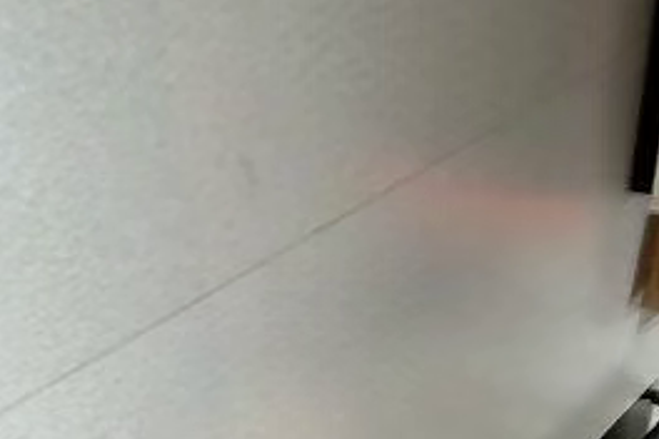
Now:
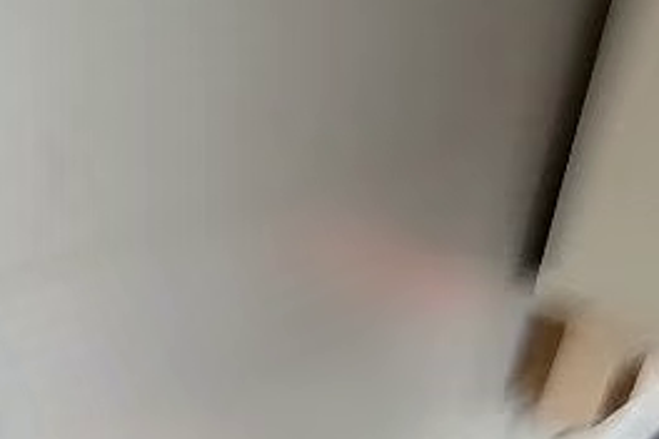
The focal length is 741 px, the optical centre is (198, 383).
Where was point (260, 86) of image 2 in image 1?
[406, 31]
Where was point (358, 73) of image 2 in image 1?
[486, 1]
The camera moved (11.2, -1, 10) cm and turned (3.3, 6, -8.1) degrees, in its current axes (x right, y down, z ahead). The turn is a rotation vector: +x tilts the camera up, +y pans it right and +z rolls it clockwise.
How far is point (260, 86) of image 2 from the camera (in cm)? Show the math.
Same point in image 1: (406, 31)
Lens distortion: small
Without the rotation = (406, 31) rotated by (-3.3, -6, 8.1) degrees = (363, 116)
Parallax in x = 363 − 260 = 103 px
Pixels from centre = 363 − 198 = 165 px
Depth = (focal length × move right − pixels from centre × move ahead) / parallax = (741 × 11.2 − 165 × 10) / 103 = (8299.2 − 1650) / 103 = 6649.2 / 103 = 64.6 cm
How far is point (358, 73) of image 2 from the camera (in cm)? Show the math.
Same point in image 1: (486, 1)
Lens distortion: small
Without the rotation = (486, 1) rotated by (-3.3, -6, 8.1) degrees = (438, 102)
Parallax in x = 438 − 358 = 80 px
Pixels from centre = 438 − 198 = 240 px
Depth = (focal length × move right − pixels from centre × move ahead) / parallax = (741 × 11.2 − 240 × 10) / 80 = (8299.2 − 2400) / 80 = 5899.2 / 80 = 73.7 cm
